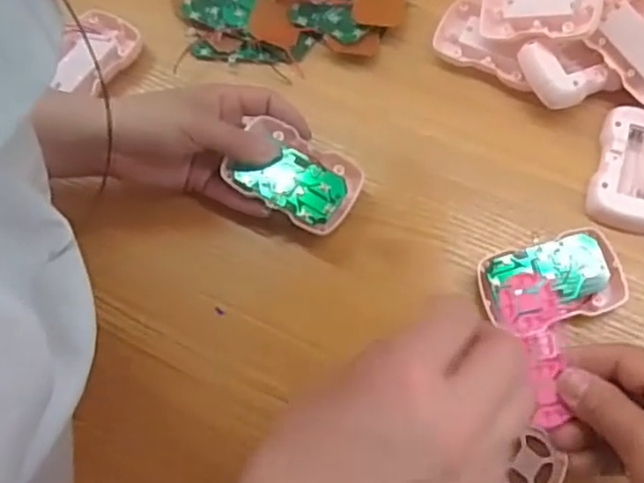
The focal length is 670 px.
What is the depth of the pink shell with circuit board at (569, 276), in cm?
44.2
